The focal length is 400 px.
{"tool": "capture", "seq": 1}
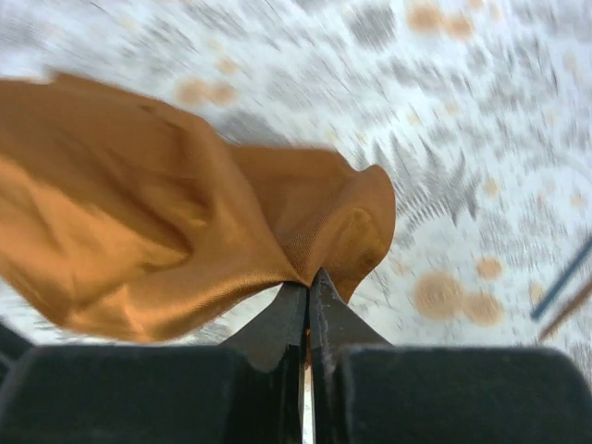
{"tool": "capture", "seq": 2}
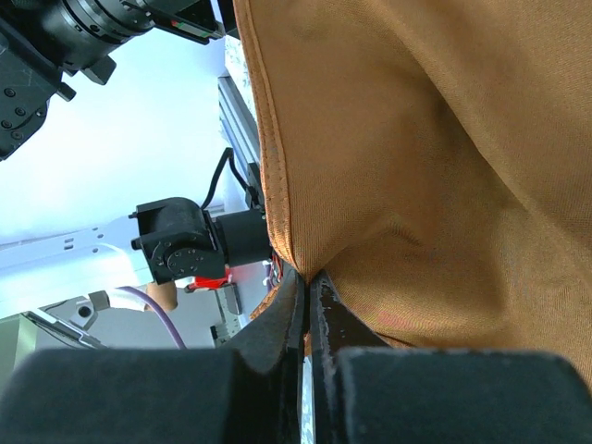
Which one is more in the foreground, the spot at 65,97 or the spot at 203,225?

the spot at 65,97

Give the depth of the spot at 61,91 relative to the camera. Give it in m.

around 0.285 m

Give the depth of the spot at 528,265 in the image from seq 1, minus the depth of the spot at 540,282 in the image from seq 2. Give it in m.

0.219 m

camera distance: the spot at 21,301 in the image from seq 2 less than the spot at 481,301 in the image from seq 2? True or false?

false

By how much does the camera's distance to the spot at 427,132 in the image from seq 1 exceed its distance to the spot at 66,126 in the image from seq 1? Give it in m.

around 0.216 m

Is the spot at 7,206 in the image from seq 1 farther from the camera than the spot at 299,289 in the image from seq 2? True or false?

true

